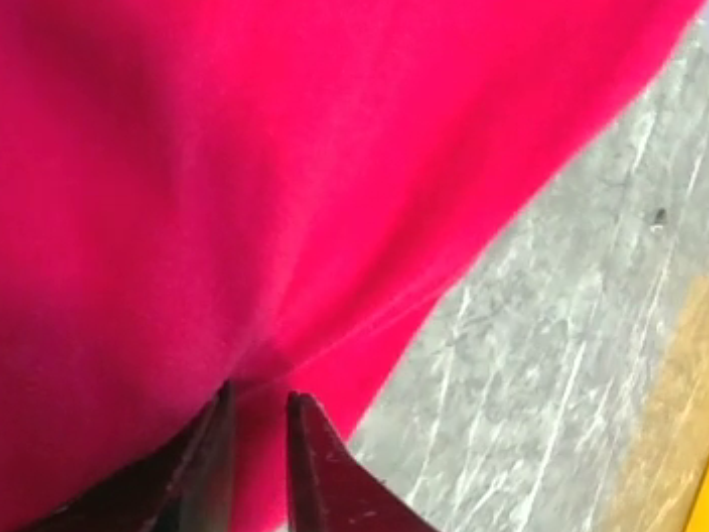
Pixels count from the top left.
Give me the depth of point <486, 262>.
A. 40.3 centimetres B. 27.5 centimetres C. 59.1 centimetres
B.
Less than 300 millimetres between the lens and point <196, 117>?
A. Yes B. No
A.
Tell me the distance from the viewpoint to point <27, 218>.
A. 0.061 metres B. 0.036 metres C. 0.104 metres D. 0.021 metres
C.
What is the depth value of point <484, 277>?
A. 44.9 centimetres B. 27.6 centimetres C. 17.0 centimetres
B.
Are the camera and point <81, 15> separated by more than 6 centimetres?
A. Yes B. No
A.
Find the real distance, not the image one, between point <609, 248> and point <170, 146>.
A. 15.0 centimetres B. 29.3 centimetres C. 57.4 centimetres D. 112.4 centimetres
B.
